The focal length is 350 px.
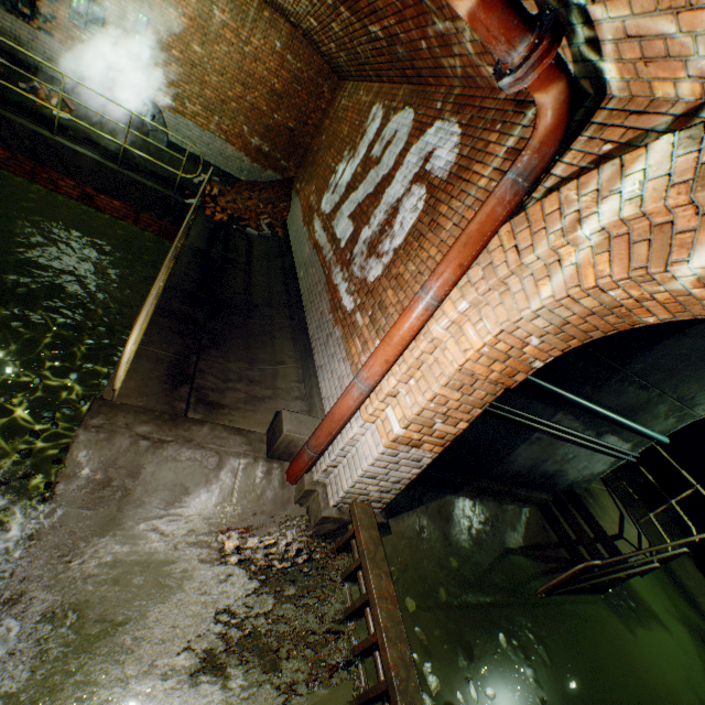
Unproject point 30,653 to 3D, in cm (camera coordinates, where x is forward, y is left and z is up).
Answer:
(248, 227, -212)

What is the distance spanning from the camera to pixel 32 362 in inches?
355

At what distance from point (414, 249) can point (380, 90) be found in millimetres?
4690

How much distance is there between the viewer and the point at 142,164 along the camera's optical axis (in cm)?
915

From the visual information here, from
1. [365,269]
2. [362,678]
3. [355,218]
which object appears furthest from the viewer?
[355,218]

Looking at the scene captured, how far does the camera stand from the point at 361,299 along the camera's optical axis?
4.52 meters

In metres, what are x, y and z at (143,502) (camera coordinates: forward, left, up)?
(3.12, 1.85, -1.33)

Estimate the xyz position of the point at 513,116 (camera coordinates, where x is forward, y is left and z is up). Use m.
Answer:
(3.12, -1.43, 2.09)

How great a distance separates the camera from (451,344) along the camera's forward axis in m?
2.91

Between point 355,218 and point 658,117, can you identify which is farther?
point 355,218

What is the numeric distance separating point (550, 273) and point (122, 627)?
160 inches

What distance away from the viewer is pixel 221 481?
355 cm

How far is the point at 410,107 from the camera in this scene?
515 centimetres

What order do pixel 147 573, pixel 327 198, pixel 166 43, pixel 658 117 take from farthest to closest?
pixel 166 43 → pixel 327 198 → pixel 147 573 → pixel 658 117

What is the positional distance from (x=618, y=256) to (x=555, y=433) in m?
3.56

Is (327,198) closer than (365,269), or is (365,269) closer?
(365,269)

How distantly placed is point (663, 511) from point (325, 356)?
10.2 meters

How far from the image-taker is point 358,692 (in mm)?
3113

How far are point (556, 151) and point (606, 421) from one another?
14.5 feet

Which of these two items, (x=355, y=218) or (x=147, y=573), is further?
(x=355, y=218)

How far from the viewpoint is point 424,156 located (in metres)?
4.30

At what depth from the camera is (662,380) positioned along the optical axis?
4590 mm

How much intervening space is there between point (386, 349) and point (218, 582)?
8.15ft
